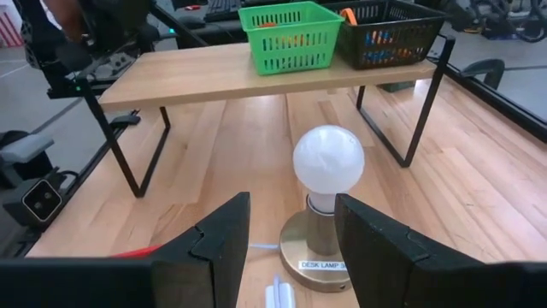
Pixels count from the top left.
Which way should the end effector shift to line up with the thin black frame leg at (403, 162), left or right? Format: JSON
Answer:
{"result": "right"}
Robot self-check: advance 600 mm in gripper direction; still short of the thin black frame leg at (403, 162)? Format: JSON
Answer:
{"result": false}
